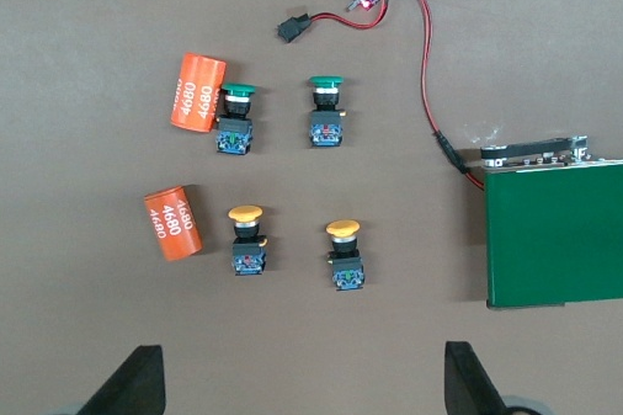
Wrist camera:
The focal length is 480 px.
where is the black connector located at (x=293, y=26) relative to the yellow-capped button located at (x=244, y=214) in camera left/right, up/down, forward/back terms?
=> 59 millimetres to the right, 212 millimetres up and 20 millimetres back
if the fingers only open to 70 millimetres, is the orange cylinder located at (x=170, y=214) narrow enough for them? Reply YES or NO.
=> YES
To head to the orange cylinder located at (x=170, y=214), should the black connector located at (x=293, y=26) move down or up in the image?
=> down
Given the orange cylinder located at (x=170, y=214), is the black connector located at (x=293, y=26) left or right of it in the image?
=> right
